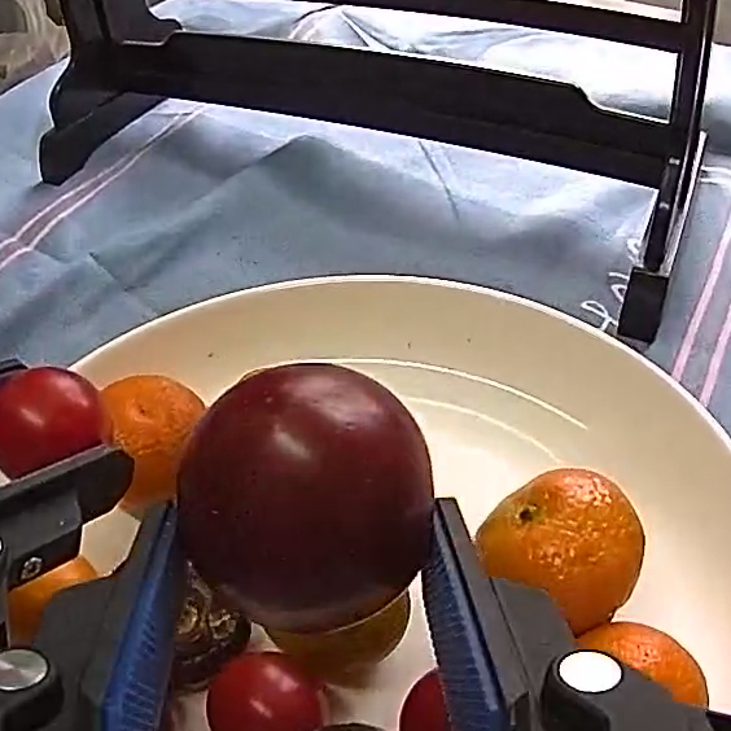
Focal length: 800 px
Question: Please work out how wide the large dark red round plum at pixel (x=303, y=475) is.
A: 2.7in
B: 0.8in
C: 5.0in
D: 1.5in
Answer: D

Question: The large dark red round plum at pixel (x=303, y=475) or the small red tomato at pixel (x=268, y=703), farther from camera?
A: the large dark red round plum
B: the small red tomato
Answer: B

